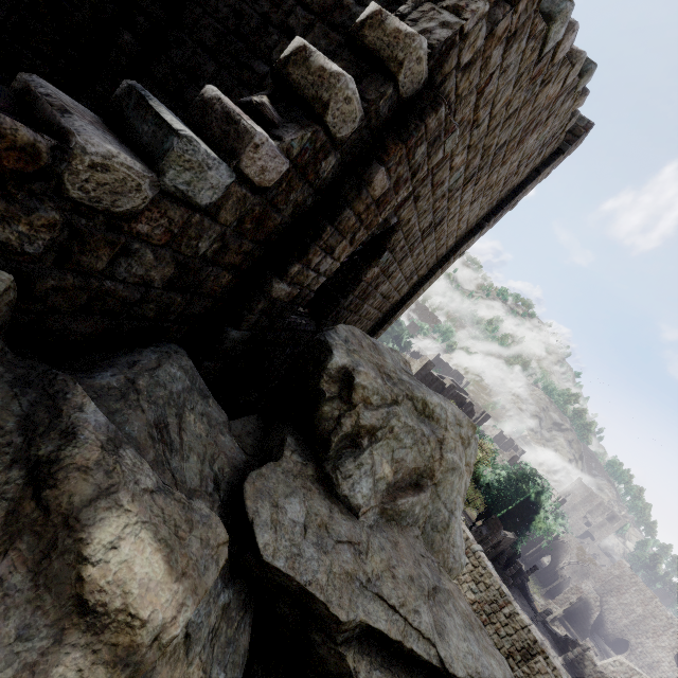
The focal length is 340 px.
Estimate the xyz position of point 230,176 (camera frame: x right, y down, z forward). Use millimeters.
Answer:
(-989, -1481, 3088)

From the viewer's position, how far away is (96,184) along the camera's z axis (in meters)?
2.36

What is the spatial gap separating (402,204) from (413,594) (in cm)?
652

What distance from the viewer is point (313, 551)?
151 inches

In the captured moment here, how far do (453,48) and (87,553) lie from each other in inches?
225

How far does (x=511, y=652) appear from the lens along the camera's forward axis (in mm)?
16766

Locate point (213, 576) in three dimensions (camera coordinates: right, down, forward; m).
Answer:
(-0.83, 1.58, 2.25)

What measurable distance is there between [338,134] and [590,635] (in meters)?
78.9

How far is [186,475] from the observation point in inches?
129

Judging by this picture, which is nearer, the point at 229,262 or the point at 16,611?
the point at 16,611

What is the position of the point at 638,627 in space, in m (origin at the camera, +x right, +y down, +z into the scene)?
(47.26, 45.59, 53.53)

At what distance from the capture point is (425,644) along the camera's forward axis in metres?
4.44

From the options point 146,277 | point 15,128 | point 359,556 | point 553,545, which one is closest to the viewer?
point 15,128

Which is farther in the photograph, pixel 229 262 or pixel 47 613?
pixel 229 262

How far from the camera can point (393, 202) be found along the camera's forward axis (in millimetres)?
5367

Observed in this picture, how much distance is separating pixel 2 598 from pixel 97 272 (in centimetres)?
231

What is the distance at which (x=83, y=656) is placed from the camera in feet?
5.17

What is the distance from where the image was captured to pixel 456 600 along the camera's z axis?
5891mm

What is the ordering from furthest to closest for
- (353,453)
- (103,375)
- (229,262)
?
(353,453), (229,262), (103,375)

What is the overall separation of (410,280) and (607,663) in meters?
58.6

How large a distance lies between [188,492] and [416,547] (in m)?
4.64

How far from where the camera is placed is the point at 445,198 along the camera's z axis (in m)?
8.24

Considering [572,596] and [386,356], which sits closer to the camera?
[386,356]
